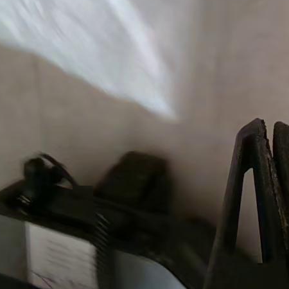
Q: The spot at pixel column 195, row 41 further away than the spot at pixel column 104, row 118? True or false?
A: false
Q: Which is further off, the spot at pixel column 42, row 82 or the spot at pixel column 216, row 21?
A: the spot at pixel column 42, row 82
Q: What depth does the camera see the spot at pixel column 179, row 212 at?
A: 71.1 centimetres
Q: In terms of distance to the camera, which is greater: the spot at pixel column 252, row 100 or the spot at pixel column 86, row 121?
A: the spot at pixel column 86, row 121
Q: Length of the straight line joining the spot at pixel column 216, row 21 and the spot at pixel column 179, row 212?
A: 32.3 centimetres
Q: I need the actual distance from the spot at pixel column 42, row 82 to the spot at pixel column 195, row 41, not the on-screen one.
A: 27.9 centimetres
